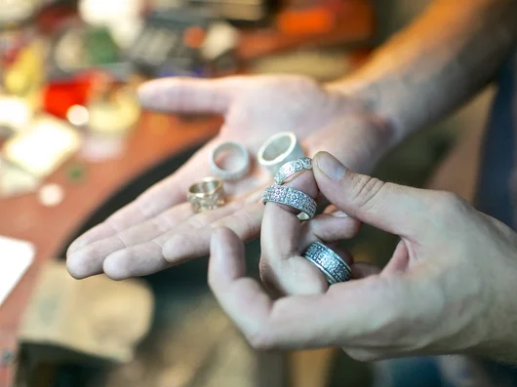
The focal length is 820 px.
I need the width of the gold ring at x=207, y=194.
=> 0.018 m
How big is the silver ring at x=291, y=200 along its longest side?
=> 0.024 m
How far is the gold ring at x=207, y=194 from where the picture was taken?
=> 0.401 m
